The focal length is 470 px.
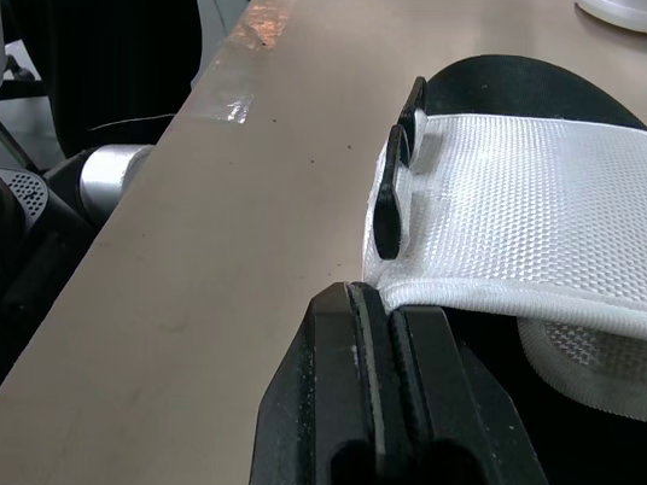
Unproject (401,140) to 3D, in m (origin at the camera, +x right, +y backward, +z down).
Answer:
(0.019, -0.113, -0.024)

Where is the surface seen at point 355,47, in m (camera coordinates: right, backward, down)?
(0.015, -0.228, -0.094)

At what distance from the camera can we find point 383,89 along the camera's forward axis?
0.20 meters

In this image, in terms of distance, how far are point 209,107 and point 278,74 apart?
0.120 ft

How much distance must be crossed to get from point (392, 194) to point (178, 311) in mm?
76

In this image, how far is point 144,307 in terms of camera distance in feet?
0.44

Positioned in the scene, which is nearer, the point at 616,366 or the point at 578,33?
the point at 616,366

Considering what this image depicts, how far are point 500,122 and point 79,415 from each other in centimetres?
13.1

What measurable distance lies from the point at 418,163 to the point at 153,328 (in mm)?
84

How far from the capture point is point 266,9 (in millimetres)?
251

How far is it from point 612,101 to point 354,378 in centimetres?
15.1

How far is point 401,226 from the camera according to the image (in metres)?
0.09

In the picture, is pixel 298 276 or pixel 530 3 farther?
pixel 530 3

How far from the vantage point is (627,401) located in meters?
0.09

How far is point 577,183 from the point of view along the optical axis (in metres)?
0.11

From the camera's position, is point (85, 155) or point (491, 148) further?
point (85, 155)

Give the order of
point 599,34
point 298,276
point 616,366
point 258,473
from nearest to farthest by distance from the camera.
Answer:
point 258,473 < point 616,366 < point 298,276 < point 599,34

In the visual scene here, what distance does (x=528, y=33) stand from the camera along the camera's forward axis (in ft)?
0.81

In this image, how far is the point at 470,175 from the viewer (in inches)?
4.31

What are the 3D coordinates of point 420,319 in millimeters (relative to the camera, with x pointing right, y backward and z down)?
(15, -72, 12)

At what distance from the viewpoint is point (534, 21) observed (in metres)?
0.26

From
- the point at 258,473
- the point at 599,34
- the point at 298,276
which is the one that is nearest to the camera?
the point at 258,473
